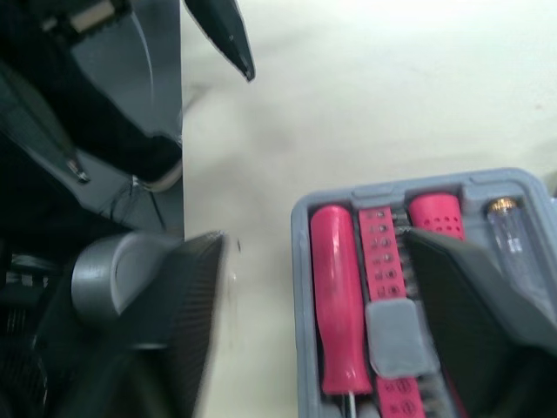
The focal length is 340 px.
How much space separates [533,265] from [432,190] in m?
0.05

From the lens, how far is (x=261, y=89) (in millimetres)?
248

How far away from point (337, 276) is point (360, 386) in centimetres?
4.7

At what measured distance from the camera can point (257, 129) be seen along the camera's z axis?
0.762 ft

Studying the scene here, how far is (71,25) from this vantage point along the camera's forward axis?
0.15m

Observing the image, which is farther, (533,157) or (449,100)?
(449,100)

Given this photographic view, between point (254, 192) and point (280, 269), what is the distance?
0.171 feet

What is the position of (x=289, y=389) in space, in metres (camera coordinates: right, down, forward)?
(0.003, 0.082, 0.157)

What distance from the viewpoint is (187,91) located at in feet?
0.87

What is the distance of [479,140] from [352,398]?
5.98 inches

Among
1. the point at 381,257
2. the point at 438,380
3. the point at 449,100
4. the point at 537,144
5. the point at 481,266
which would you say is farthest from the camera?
the point at 449,100

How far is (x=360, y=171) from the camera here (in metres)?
0.20

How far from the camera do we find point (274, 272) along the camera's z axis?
18.4 centimetres

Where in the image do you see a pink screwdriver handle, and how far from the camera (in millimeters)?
[335, 297], 157 millimeters

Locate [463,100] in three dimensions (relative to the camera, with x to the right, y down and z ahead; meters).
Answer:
(0.110, -0.067, 0.206)

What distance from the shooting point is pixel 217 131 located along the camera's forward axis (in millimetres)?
240

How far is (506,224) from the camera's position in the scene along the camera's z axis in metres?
0.16

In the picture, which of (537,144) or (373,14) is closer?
(537,144)
